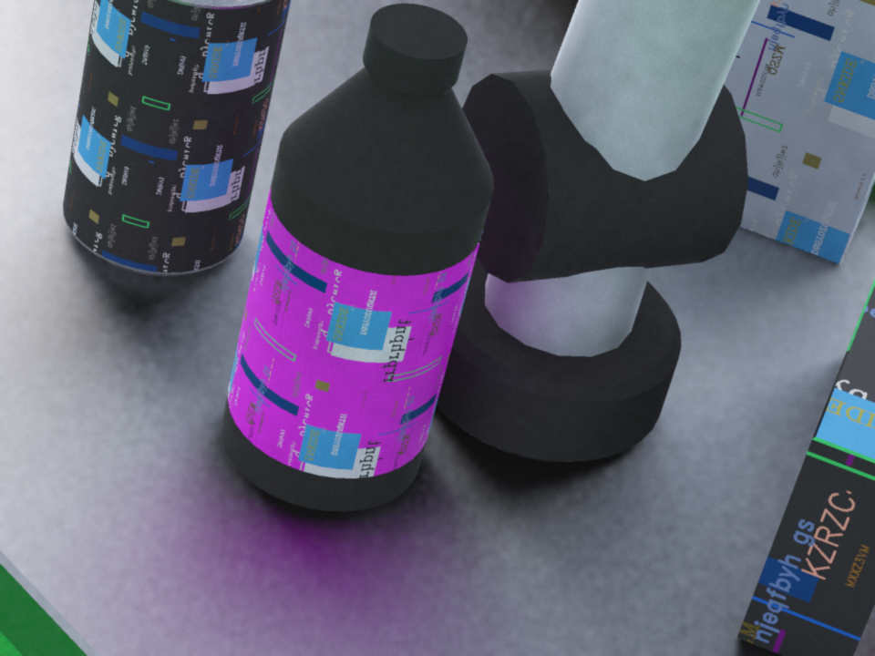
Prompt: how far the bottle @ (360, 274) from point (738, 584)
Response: Approx. 0.177m.

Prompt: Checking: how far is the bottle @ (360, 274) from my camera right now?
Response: Approx. 0.880m.

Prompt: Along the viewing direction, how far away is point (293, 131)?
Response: Approx. 0.891m.

